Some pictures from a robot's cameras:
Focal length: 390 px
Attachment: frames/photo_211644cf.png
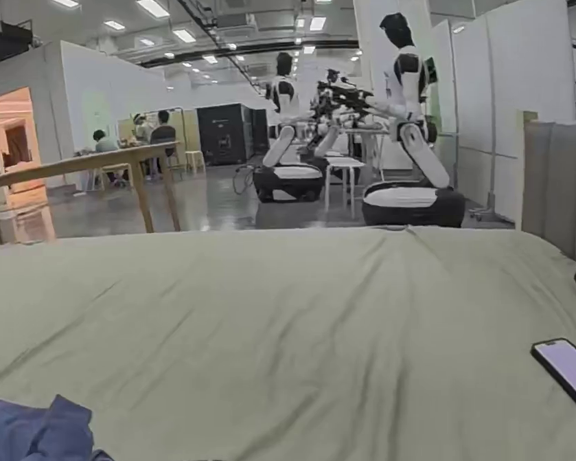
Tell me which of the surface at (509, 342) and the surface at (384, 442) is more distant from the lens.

The surface at (509, 342) is more distant.

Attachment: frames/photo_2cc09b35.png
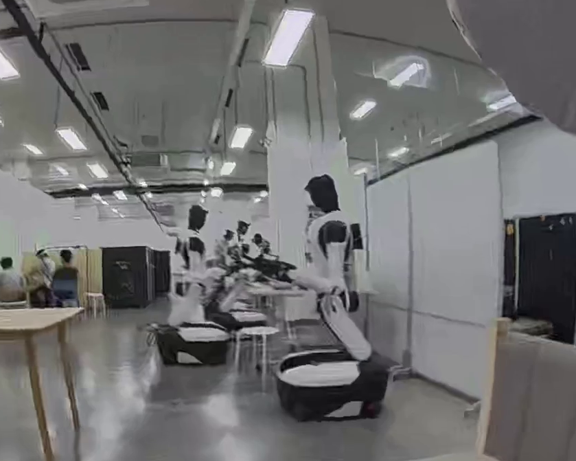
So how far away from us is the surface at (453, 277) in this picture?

It's about 2767 millimetres away.

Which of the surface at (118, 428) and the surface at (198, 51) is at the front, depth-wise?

Closer: the surface at (118, 428)

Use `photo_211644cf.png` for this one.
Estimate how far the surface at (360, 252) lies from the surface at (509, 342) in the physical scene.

roughly 477 millimetres

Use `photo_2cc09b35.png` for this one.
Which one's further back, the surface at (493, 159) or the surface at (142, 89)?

The surface at (142, 89), by depth.

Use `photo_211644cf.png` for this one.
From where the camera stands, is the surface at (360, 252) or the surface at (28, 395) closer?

I'd say the surface at (28, 395).

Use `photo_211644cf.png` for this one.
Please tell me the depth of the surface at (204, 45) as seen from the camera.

That's 8184 millimetres.

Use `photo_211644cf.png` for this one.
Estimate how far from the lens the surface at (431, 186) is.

Around 2688 millimetres.

